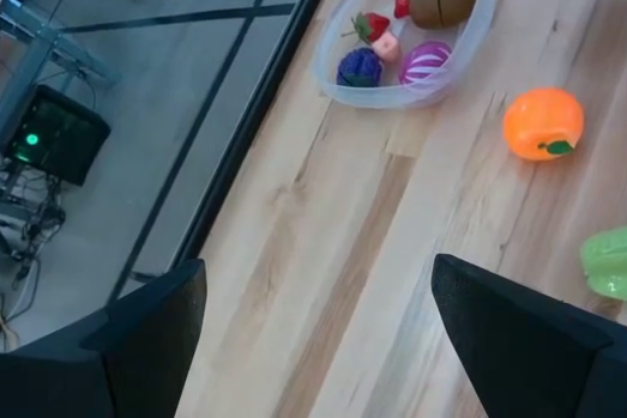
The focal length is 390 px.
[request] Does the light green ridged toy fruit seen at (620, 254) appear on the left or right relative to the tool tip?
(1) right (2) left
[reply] 1
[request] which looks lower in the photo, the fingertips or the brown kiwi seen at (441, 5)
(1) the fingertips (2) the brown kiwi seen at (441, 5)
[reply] 1
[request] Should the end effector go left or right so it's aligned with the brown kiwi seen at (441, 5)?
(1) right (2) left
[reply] 1
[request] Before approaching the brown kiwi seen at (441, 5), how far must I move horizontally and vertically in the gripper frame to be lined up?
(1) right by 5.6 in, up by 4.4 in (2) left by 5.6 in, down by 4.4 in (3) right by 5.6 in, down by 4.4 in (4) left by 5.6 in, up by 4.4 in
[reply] 1
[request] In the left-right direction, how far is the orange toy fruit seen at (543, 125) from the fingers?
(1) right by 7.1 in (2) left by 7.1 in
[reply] 1
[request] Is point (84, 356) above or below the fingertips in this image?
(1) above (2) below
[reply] 2
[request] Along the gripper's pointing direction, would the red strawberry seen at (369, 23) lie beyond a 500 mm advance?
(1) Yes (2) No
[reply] 2
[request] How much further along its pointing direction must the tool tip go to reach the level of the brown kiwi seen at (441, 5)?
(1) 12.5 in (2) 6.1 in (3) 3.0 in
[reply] 1
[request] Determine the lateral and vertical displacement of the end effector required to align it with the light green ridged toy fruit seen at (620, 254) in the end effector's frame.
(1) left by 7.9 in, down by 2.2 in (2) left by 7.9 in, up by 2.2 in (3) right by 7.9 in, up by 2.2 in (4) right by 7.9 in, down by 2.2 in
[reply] 4
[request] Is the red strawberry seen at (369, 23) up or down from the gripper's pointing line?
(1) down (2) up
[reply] 2
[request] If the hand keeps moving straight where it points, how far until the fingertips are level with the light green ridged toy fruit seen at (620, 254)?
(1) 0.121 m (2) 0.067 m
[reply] 1
